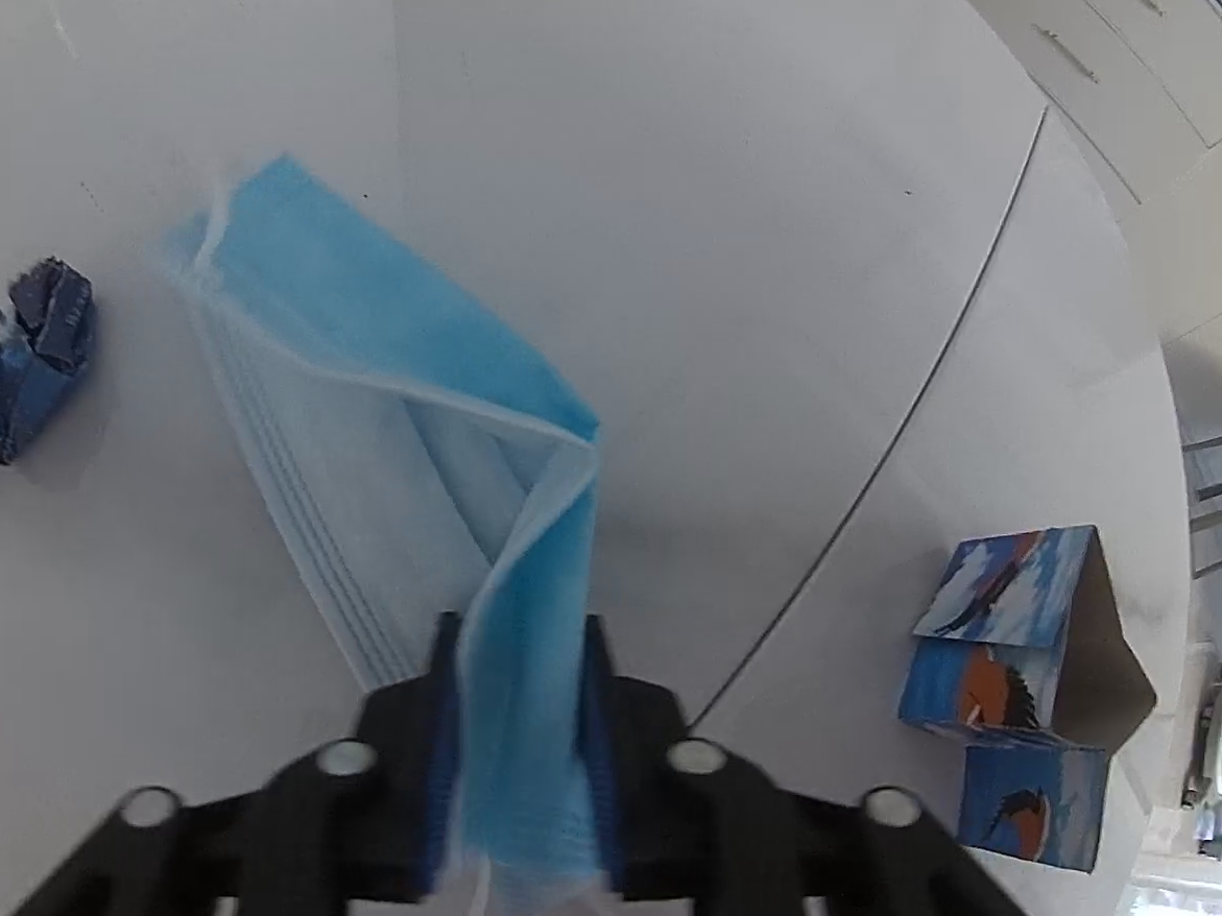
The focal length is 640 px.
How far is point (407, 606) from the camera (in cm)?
12.9
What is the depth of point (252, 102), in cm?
16.1
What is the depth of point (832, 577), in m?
0.143
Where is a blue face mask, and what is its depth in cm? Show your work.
Location: (414, 446)
Endpoints: (308, 586), (597, 429)
Span in the image = √((597 − 308)² + (586 − 429)²) = 329 px
True span ≈ 7.0 cm
Distance = focal length × true span / span in the image = 640 × 7.0 / 329 = 13.6 cm
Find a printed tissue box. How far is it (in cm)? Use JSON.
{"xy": [1024, 667], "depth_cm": 9.6}
